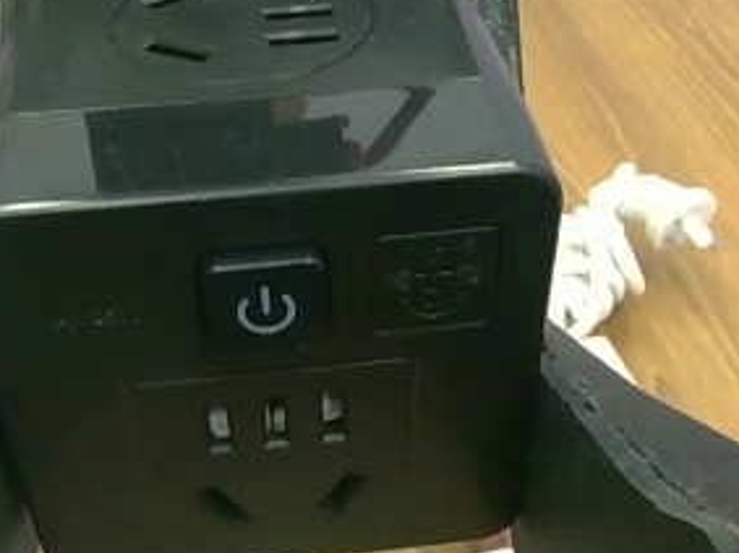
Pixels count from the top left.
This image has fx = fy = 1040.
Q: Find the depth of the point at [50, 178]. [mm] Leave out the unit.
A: 95
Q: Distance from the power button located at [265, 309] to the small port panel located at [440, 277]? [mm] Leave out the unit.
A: 18
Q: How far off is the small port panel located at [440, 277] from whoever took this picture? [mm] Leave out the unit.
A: 104
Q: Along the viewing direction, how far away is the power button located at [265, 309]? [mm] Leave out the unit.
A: 103
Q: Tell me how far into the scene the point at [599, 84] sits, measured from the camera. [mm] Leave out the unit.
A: 630
